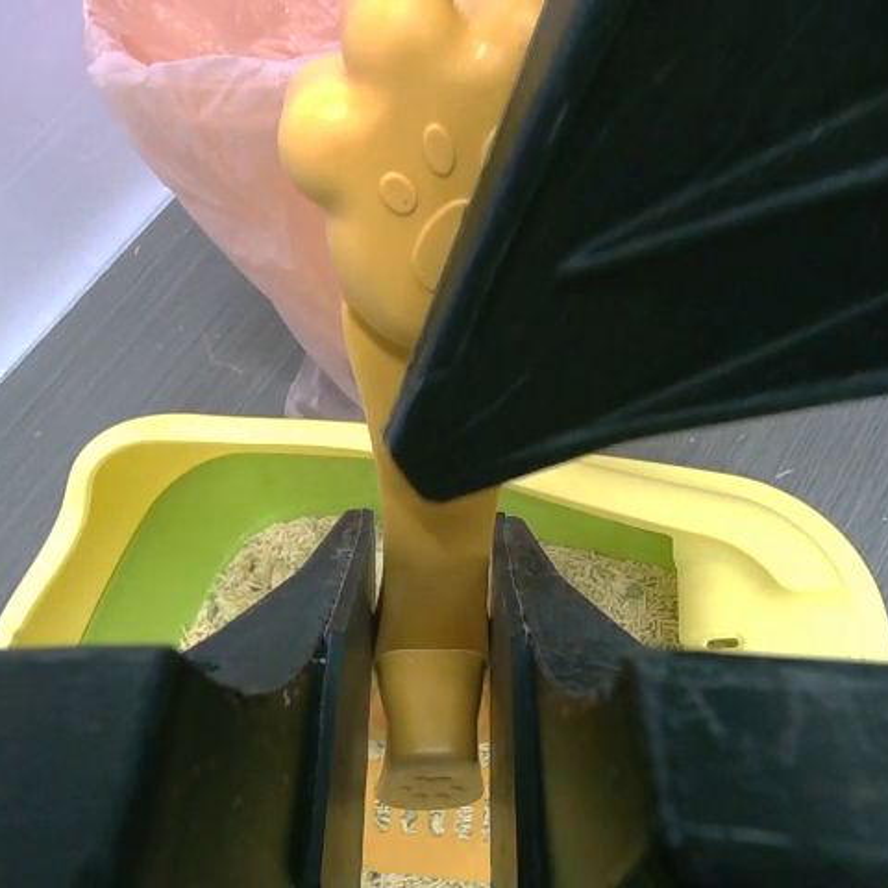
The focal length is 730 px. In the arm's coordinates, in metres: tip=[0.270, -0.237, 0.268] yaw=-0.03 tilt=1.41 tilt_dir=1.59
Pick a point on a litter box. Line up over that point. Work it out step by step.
Litter box: at (167, 491)
Where the gripper would land: (559, 721)
Error right in the picture ≈ -0.184 m
Error up in the picture ≈ 0.105 m
Picture right, in the arm's axes = (cos(yaw), sin(yaw)) = (cos(-0.03), sin(-0.03)) = (1.000, -0.030)
Picture up, in the arm's axes = (-sin(yaw), cos(yaw)) = (0.030, 1.000)
Move = error right × picture right + error up × picture up = -0.184 × (1.000, -0.030) + 0.105 × (0.030, 1.000) = (-0.181, 0.111) m
New position = tip + move = (0.270, -0.237) + (-0.181, 0.111) = (0.089, -0.126) m
Length of the move = √((-0.181)² + 0.111²) = 0.212 m
Already lined up (within 0.02 m)? 0.212 ≥ 0.02, so no
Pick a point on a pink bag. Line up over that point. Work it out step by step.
Pink bag: at (191, 73)
Where the gripper would land: (559, 721)
Error right in the picture ≈ -0.080 m
Error up in the picture ≈ 0.166 m
Picture right, in the arm's axes = (cos(yaw), sin(yaw)) = (cos(-0.03), sin(-0.03)) = (1.000, -0.030)
Picture up, in the arm's axes = (-sin(yaw), cos(yaw)) = (0.030, 1.000)
Move = error right × picture right + error up × picture up = -0.080 × (1.000, -0.030) + 0.166 × (0.030, 1.000) = (-0.075, 0.168) m
New position = tip + move = (0.270, -0.237) + (-0.075, 0.168) = (0.195, -0.069) m
Length of the move = √((-0.075)² + 0.168²) = 0.184 m
Already lined up (within 0.02 m)? 0.184 ≥ 0.02, so no
